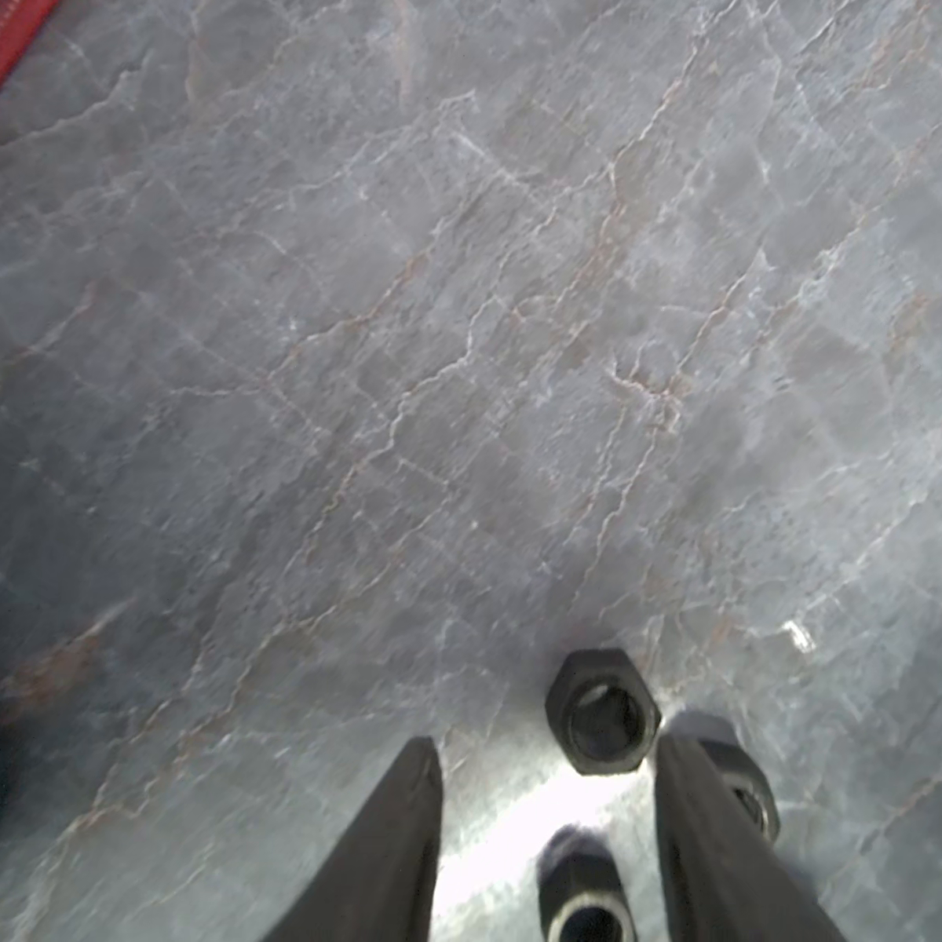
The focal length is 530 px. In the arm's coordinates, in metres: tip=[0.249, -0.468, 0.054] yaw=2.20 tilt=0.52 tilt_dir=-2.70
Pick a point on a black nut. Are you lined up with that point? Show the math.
Black nut: pixel (600, 708)
Going straight down, the gripper lands at: (525, 686)
Offset right in the image: about 0.018 m
Offset up in the image: about -0.004 m
Image right, in the arm's axes = (cos(yaw), sin(yaw)) = (cos(2.20), sin(2.20)) = (-0.589, 0.808)
Image up, in the arm's axes = (-sin(yaw), cos(yaw)) = (-0.808, -0.589)
Move = offset right * image right + offset up * image up = 0.018 * (-0.589, 0.808) + (-0.004) * (-0.808, -0.589) = (-0.007, 0.017) m
Goal = tip + move = (0.249, -0.468) + (-0.007, 0.017) = (0.242, -0.451) m
Length of the move = sqrt((-0.007)^2 + 0.017^2) = 0.018 m
Lined up (within 0.02 m)? 0.018 < 0.02, so yes
